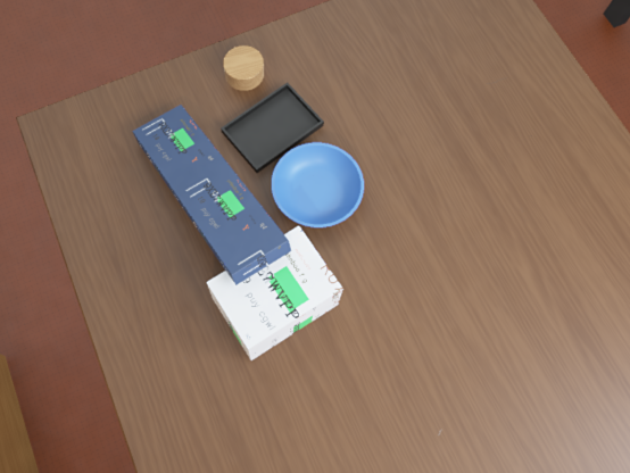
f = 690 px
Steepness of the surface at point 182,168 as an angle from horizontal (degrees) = 17
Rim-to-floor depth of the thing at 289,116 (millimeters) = 8
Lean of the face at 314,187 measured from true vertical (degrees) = 90
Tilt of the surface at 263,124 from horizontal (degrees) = 0
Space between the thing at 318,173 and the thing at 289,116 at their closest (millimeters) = 15
